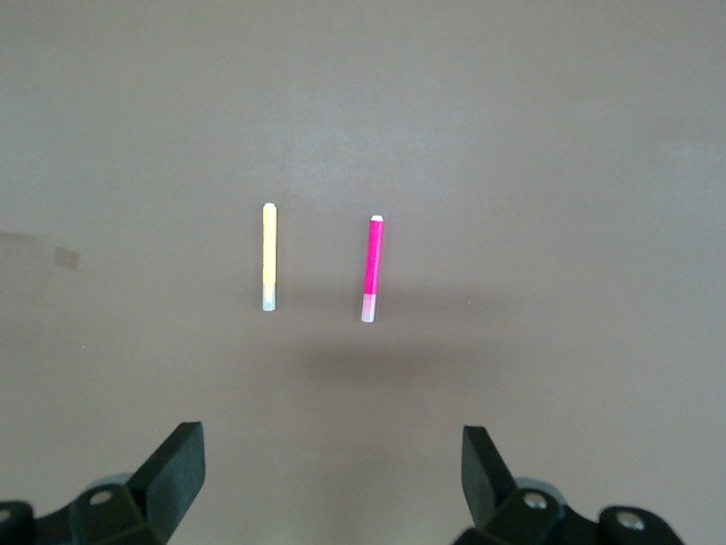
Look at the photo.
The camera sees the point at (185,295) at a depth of 55.7 cm.
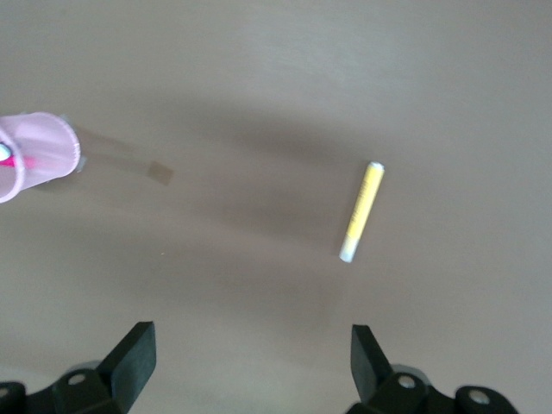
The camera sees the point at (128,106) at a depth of 39.8 cm.
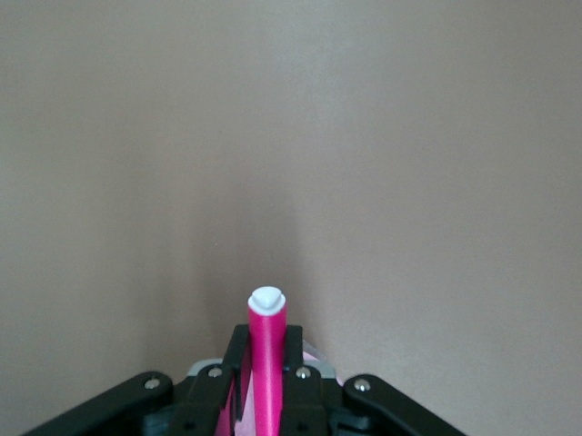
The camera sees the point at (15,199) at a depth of 31.2 cm.
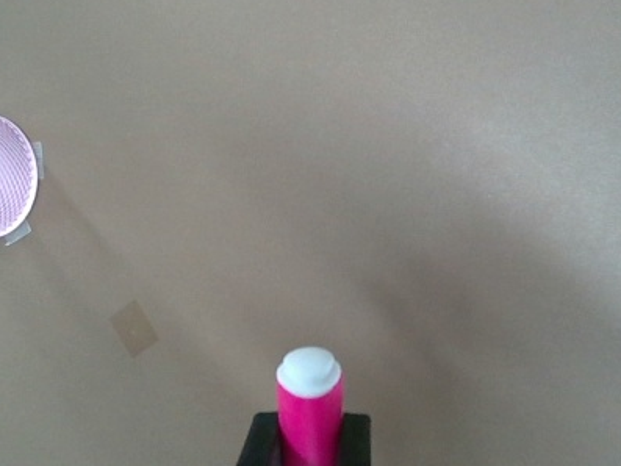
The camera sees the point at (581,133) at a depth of 29.4 cm.
